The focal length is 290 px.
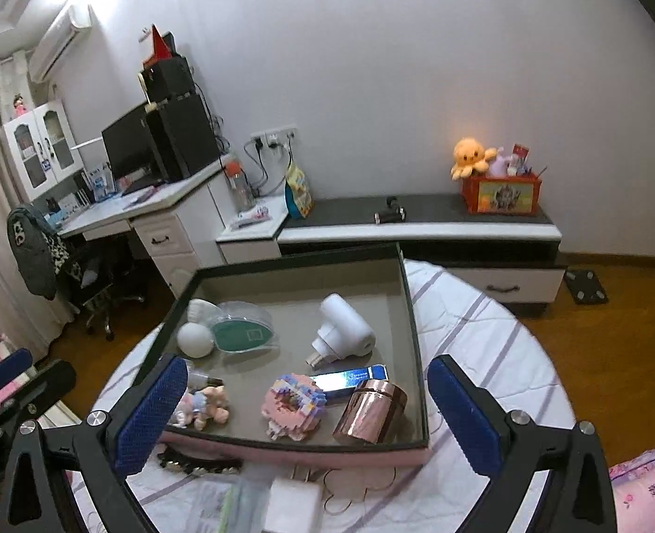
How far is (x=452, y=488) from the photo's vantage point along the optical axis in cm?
15.6

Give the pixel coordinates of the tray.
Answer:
(406,313)

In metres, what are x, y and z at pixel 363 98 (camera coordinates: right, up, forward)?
(0.164, 0.711, 1.069)

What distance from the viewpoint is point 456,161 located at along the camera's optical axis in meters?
1.03

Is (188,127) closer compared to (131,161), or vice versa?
(188,127)

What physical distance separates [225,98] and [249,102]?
13.4 centimetres

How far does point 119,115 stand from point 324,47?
4.430 feet

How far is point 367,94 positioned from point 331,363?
1.14 meters

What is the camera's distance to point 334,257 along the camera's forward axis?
0.35 meters

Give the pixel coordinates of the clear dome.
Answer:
(240, 332)

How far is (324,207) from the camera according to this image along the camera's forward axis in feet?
4.33

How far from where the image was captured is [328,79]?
104.4 centimetres

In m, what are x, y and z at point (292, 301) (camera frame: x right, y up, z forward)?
(-0.044, -0.045, 0.367)

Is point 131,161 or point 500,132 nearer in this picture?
point 500,132

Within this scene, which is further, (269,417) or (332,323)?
(332,323)

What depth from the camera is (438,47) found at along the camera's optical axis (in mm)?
851

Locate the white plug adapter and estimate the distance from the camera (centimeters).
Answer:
[343,329], 25.8 centimeters

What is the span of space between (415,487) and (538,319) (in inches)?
48.01

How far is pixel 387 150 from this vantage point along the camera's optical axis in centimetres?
118.8

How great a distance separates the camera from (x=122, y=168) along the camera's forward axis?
52.51 inches
